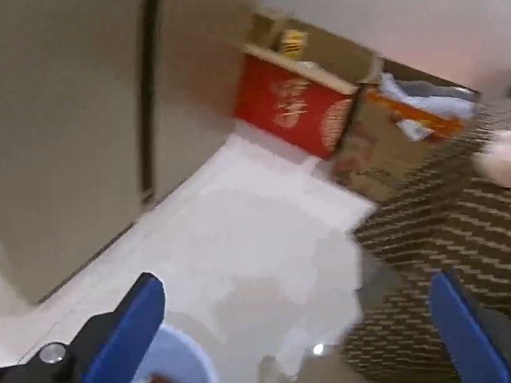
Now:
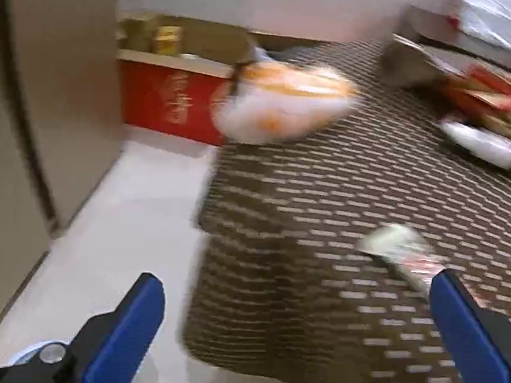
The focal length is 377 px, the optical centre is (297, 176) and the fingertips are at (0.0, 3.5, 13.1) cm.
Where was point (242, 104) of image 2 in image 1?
[508, 151]
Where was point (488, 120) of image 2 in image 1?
out of view
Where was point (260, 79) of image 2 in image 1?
out of view
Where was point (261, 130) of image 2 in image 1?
out of view
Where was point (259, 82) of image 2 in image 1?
out of view
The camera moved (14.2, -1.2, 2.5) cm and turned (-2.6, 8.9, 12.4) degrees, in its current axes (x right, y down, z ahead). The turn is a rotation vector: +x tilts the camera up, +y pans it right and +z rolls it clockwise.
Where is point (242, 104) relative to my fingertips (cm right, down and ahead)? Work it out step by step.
Match in image 1: (508, 151)
Lens distortion: too large to triangulate
Depth by eye ~ 22.0 cm
Right of the camera = (x - centre x) * depth / focal length = (242 - 297) * 22.0 / 377 = -3.2 cm
Down from the camera = (y - centre y) * depth / focal length = (104 - 176) * 22.0 / 377 = -4.2 cm
Offset = (right, down, depth) - fingertips = (-3.2, -4.2, 22.0) - (0.0, 3.5, 13.1) = (-3.2, -7.7, 8.9) cm
Between the fingers? no
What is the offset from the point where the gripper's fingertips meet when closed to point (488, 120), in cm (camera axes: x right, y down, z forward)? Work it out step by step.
Match in image 1: out of view, so can't triangulate
Depth by eye ~ 27.2 cm
Right of the camera ~ 15.3 cm
Down from the camera ~ -4.4 cm
Offset = (right, down, depth) - fingertips = (15.3, -4.4, 27.2) - (0.0, 3.5, 13.1) = (15.3, -7.9, 14.1) cm
Between the fingers? no
